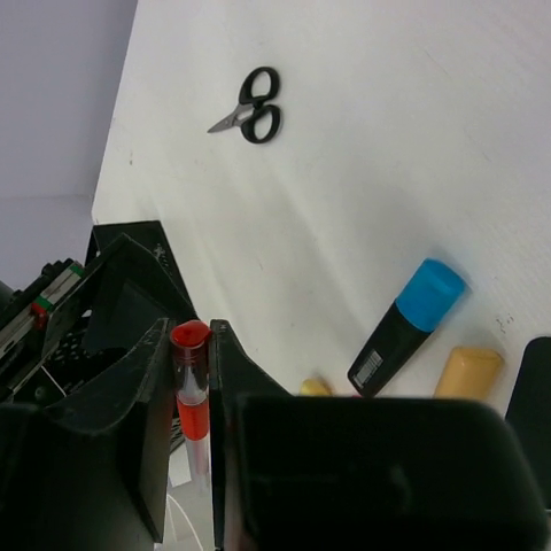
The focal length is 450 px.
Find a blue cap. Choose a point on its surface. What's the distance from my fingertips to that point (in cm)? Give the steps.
Where the fingertips would meet: pixel (192, 330), depth ≈ 14.9 cm
Blue cap: pixel (434, 287), depth ≈ 23.3 cm
Forward = object depth - fingertip depth = 23.3 - 14.9 = 8.4 cm
Right of the fingertips ≈ 12.3 cm
Down from the fingertips ≈ -1.3 cm
Distance = √(forward² + right² + down²) = √(8.4² + 12.3² + (-1.3)²) = 15.0 cm
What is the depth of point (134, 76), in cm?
59.9
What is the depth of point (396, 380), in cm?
27.9
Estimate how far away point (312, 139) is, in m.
0.318
